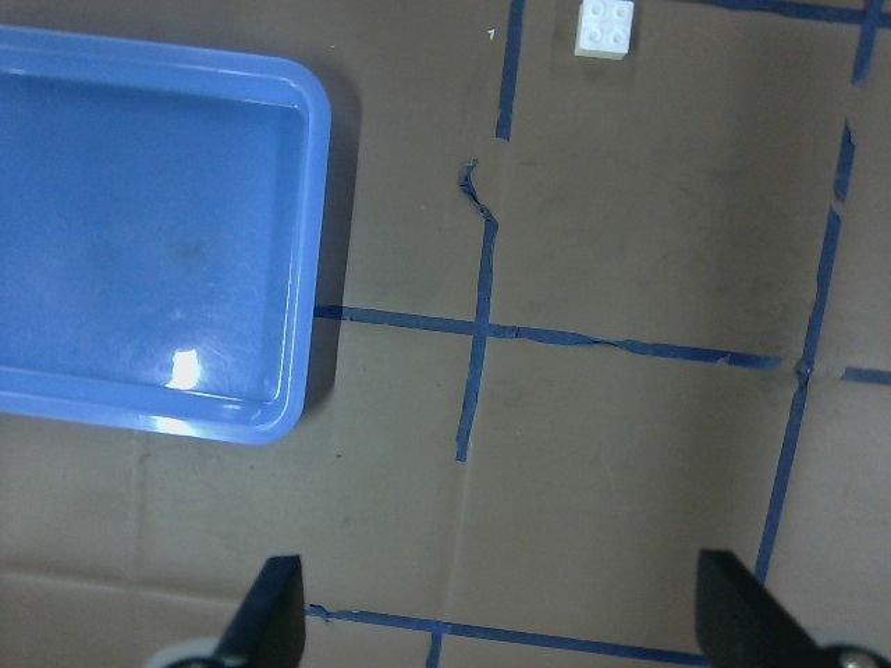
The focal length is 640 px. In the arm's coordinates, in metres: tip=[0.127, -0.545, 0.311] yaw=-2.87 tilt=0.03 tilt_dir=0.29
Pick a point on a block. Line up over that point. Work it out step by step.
Block: at (604, 41)
Spot straight below the gripper: (481, 373)
Error right in the picture ≈ 0.085 m
Error up in the picture ≈ 0.227 m
Picture right, in the arm's axes = (cos(yaw), sin(yaw)) = (cos(-2.87), sin(-2.87)) = (-0.963, -0.268)
Picture up, in the arm's axes = (-sin(yaw), cos(yaw)) = (0.268, -0.963)
Move = error right · picture right + error up · picture up = 0.085 · (-0.963, -0.268) + 0.227 · (0.268, -0.963) = (-0.021, -0.241) m
Target = tip + move = (0.127, -0.545) + (-0.021, -0.241) = (0.106, -0.786) m
Length of the move = √((-0.021)² + (-0.241)²) = 0.242 m
Lined up before the move (within 0.02 m)? 0.242 ≥ 0.02, so no
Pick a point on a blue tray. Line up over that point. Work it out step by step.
Blue tray: at (162, 166)
Spot straight below the gripper: (481, 373)
Error right in the picture ≈ -0.225 m
Error up in the picture ≈ 0.152 m
Picture right, in the arm's axes = (cos(yaw), sin(yaw)) = (cos(-2.87), sin(-2.87)) = (-0.963, -0.268)
Picture up, in the arm's axes = (-sin(yaw), cos(yaw)) = (0.268, -0.963)
Move = error right · picture right + error up · picture up = -0.225 · (-0.963, -0.268) + 0.152 · (0.268, -0.963) = (0.257, -0.086) m
Target = tip + move = (0.127, -0.545) + (0.257, -0.086) = (0.384, -0.631) m
Length of the move = √(0.257² + (-0.086)²) = 0.271 m
Lined up before the move (within 0.02 m)? 0.271 ≥ 0.02, so no
